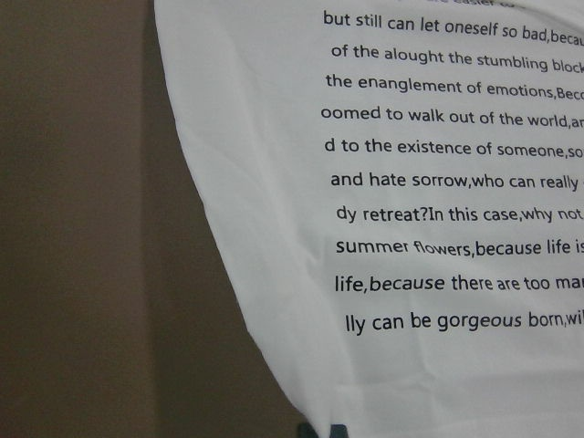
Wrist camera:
[request] Range to point (303,365)? Measure in centimeters. Format: JSON
[reply] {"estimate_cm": 18.9}
[request] depth from camera for point (113,180)
Measure in centimeters. Format: JSON
[reply] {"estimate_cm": 24.1}
[request] Could you estimate how far point (247,78) is from the camera? Measure in centimeters. Format: JSON
[reply] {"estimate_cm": 26.6}
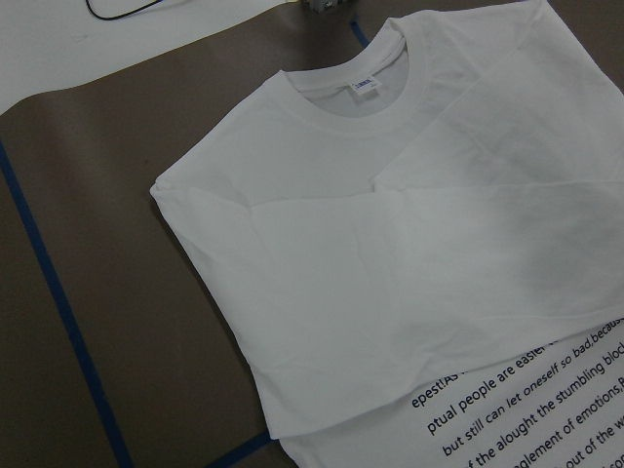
[request] Range to point (102,267)? Measure in centimeters. Format: JSON
[reply] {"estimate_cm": 40.6}
[request] depth from camera for point (446,303)
Measure in centimeters. Format: JSON
[reply] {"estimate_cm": 42.0}
[request] Could you estimate how far point (531,214) is from the camera? Measure in centimeters. Format: JSON
[reply] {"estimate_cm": 46.3}
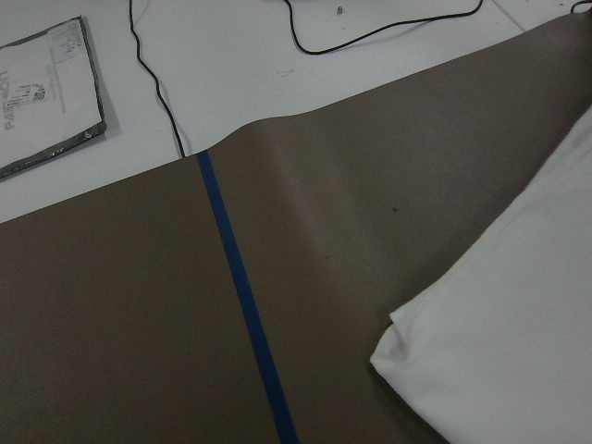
[request] Range to point (22,191)? Measure in centimeters. Format: JSON
[reply] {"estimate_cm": 50.9}
[request] depth from camera for point (452,416)
Measure in centimeters. Format: JSON
[reply] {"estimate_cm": 24.1}
[request] Could you estimate how far point (561,157) is from the camera? Measure in centimeters. Format: JSON
[reply] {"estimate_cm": 31.1}
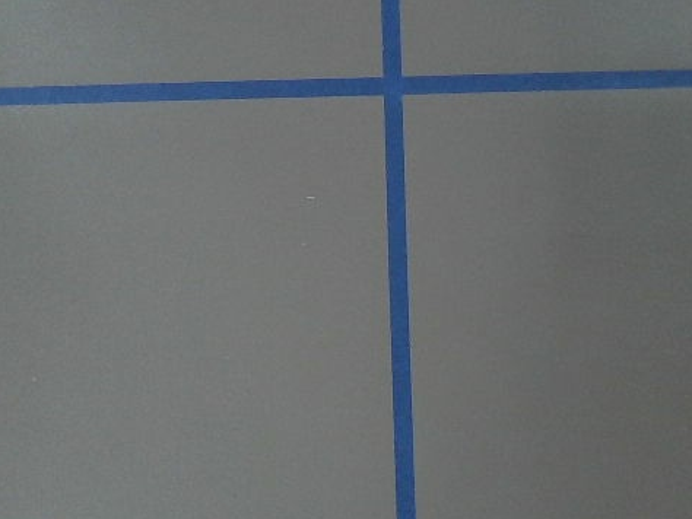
[request] Range to point (120,111)? Measure in centimeters. Format: JSON
[reply] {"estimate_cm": 37.0}
[request] depth from camera for point (9,420)
Measure in centimeters. Format: JSON
[reply] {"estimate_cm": 35.9}
[request] Could you estimate how far point (310,382) is from the camera? Measure in centimeters. Format: JSON
[reply] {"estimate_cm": 35.9}
